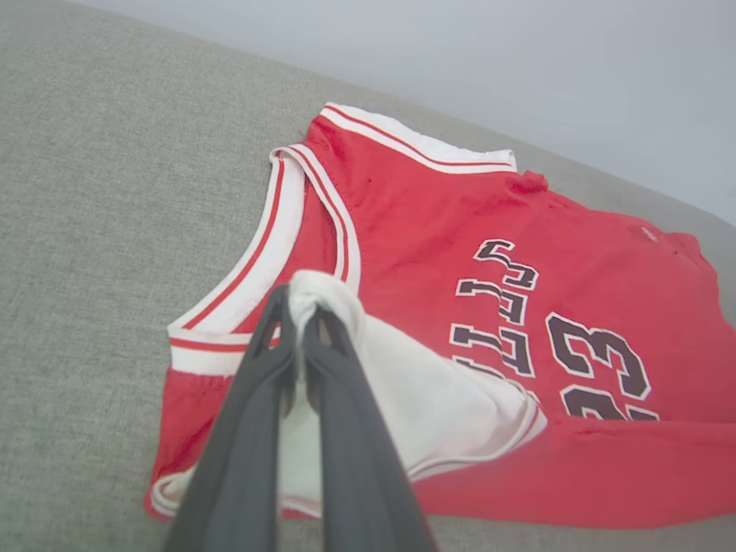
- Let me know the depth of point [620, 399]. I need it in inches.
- about 10.7 inches
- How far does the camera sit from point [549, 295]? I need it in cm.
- about 30.0 centimetres
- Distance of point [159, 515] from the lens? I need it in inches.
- about 5.7 inches
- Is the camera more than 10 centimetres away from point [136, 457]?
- yes
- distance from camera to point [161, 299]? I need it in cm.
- about 18.5 centimetres
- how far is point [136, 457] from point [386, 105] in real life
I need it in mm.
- about 368 millimetres
